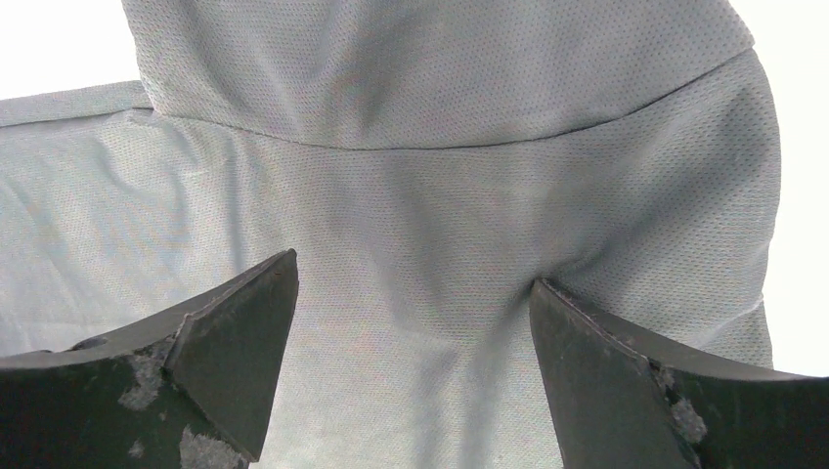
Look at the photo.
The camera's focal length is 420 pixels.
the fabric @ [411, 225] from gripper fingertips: 2.2 cm
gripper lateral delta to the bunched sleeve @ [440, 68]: 1.0 cm to the right
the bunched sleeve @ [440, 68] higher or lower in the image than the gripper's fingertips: higher
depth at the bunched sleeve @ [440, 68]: 13.2 cm
